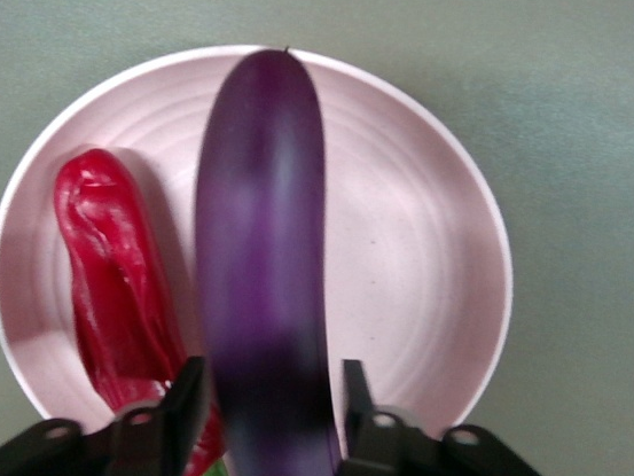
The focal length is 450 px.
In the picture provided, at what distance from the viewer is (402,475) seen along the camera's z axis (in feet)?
0.336

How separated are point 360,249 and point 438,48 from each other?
0.083 m

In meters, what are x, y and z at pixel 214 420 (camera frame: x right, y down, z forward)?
(-0.040, 0.072, 0.174)

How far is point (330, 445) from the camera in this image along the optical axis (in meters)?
0.147

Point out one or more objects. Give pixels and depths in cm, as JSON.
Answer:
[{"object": "eggplant", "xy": [264, 248], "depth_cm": 12.2}, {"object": "chili", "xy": [114, 285], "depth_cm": 15.6}]

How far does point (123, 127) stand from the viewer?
0.516 ft

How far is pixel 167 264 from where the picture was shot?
184 millimetres

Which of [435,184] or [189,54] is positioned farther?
[435,184]

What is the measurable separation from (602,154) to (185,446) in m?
0.192

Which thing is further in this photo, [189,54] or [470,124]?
[470,124]

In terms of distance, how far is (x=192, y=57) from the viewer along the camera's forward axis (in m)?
0.139

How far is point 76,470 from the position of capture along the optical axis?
102 millimetres

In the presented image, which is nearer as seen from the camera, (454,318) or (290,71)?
(290,71)

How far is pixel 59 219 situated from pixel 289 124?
8.6cm

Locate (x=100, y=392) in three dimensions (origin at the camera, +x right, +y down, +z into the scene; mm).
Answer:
(-84, 60, 169)

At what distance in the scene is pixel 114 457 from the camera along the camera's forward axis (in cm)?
9.3

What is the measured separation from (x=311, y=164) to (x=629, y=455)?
244 millimetres

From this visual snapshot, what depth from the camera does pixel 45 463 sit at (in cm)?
9.6
